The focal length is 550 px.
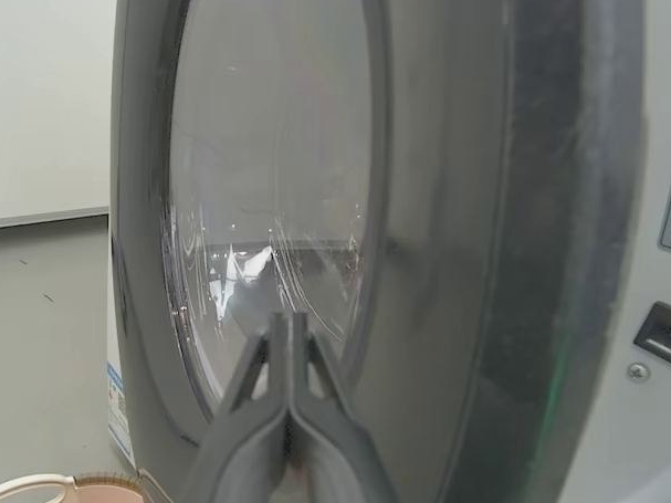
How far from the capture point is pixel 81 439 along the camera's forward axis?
2.215 ft

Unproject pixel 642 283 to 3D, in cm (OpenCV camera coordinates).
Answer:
(11.4, 1.3, 21.9)

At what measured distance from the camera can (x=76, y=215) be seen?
1152 mm

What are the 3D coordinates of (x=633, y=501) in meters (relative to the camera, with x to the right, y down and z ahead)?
(0.118, 0.099, 0.219)

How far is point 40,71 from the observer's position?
3.264 ft

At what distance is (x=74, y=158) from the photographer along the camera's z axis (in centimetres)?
110.1

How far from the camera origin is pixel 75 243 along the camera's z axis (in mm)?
1233

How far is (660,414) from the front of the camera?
21.5cm

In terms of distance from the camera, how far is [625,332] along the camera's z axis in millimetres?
225

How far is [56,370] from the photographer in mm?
793

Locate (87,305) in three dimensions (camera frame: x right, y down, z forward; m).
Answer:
(-0.474, 0.099, 0.990)

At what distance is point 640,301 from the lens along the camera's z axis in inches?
8.68
